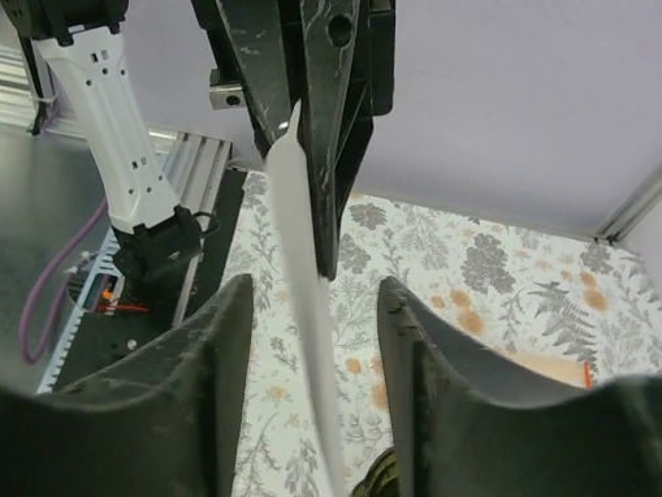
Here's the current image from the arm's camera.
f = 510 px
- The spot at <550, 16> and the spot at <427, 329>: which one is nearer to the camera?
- The spot at <427, 329>
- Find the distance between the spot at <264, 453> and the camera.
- Approx. 563 mm
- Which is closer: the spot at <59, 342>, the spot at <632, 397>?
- The spot at <632, 397>
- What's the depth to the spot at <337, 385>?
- Approx. 627 mm
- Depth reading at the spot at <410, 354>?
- Approx. 91 mm
